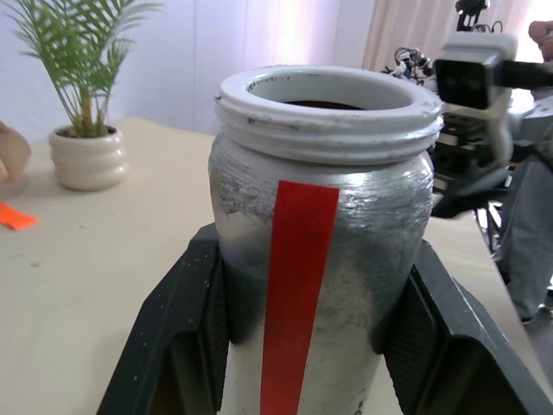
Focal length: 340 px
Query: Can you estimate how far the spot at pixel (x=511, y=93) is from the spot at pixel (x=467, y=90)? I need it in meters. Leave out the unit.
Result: 0.027
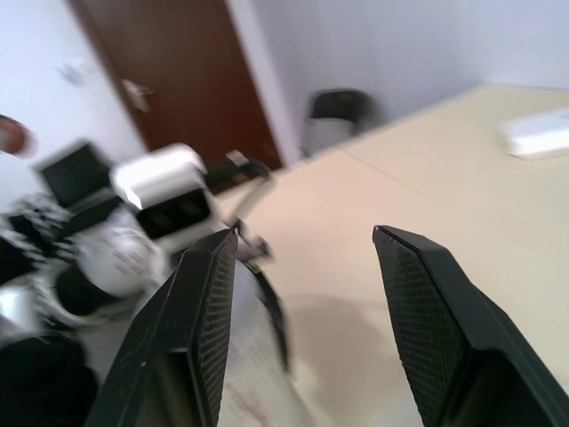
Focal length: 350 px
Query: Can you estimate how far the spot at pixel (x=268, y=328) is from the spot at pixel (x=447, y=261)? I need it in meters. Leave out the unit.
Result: 0.112
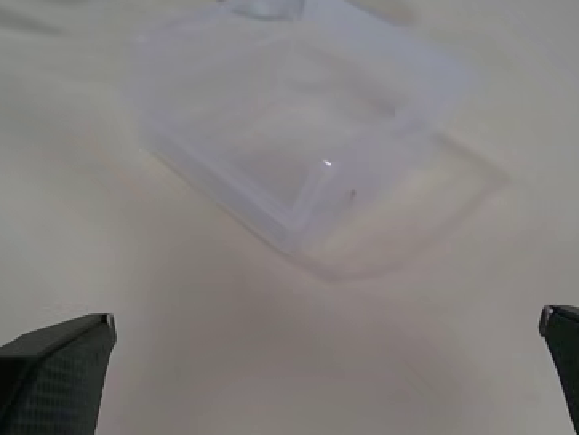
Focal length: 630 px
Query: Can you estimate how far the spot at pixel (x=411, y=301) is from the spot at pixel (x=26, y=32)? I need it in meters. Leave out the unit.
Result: 0.233
